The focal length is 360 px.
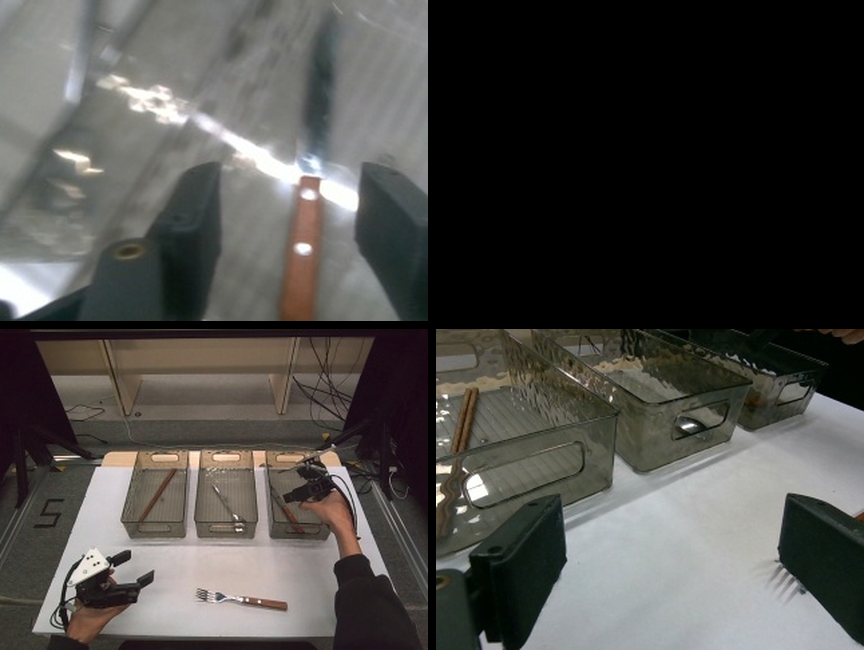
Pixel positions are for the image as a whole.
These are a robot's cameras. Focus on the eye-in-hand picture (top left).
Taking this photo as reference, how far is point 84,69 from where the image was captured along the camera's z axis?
238 mm

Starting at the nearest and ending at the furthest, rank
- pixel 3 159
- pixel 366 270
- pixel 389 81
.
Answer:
pixel 366 270, pixel 389 81, pixel 3 159

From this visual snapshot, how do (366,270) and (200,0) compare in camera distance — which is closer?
(366,270)

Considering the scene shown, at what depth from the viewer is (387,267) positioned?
0.078m

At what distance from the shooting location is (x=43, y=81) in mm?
242

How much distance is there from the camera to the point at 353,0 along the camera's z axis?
0.212m

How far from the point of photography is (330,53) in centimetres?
20.6

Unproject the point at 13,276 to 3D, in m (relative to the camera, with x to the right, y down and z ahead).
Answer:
(-0.110, 0.065, 0.212)

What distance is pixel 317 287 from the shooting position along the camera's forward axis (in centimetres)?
17.2

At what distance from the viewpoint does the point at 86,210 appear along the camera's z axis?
0.211 m

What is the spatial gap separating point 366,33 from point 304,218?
118 millimetres

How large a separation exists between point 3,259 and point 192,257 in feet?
0.612

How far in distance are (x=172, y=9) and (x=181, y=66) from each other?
0.143 feet

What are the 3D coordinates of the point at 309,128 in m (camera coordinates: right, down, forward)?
(0.054, -0.018, 0.196)

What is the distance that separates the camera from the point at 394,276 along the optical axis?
0.075 meters

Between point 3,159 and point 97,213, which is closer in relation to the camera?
point 97,213

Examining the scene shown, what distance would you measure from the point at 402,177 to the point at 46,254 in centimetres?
19.4
